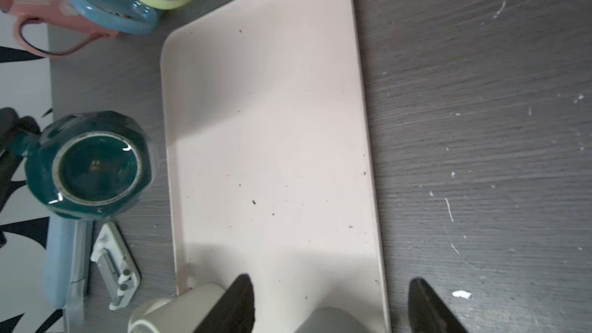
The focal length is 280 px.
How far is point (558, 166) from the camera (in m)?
0.178
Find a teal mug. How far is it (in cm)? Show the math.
Pixel: (89, 167)
Edges: (69, 115), (106, 217)
Apparent span = √((106 - 69)² + (217 - 115)²) = 109 px
Physical span ≈ 7.1 cm
Depth = focal length · physical span / apparent span = 280 · 7.1 / 109 = 18.2 cm
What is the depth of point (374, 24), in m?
0.238
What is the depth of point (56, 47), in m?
0.560
